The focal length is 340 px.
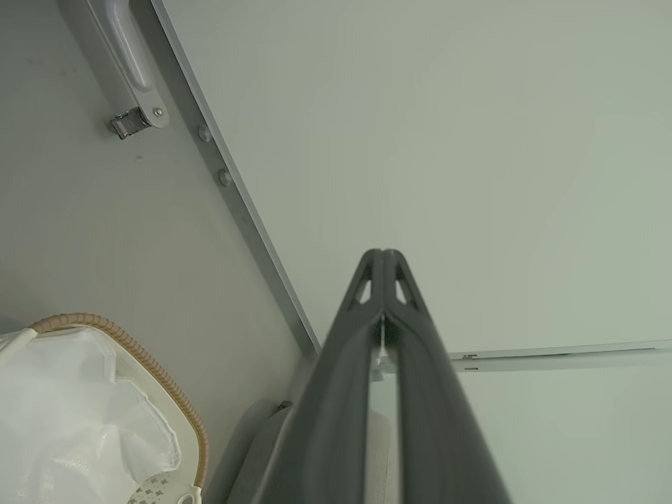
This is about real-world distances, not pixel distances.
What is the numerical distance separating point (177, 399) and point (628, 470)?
53.61 inches

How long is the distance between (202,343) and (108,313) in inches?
7.65

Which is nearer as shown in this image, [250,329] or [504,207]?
[504,207]

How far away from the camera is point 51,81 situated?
18.70 inches

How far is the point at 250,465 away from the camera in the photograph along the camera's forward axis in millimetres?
664

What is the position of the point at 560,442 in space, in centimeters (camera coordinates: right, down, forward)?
(68.3, 58.7, 97.4)

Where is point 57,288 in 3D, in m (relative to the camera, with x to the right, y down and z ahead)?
(-0.356, 0.046, 0.464)

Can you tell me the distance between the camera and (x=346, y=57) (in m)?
0.536

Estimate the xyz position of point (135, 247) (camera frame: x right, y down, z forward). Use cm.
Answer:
(-31.7, -0.8, 57.2)

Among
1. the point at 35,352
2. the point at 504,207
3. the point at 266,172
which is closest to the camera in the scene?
the point at 35,352

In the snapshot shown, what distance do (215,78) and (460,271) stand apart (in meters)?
0.602

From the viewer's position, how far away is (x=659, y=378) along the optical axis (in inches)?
29.54

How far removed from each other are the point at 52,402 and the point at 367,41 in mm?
615

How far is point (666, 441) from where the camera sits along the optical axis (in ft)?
2.843

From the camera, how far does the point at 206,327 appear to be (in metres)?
0.695

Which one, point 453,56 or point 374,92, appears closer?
point 453,56

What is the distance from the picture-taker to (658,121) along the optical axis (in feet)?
1.486

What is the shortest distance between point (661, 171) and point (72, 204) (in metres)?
0.895

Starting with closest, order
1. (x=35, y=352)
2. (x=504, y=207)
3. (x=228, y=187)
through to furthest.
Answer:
(x=35, y=352), (x=504, y=207), (x=228, y=187)

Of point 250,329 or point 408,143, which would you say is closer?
point 408,143

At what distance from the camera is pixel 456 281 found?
28.90 inches

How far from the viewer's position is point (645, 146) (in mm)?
478

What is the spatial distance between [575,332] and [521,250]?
0.914ft
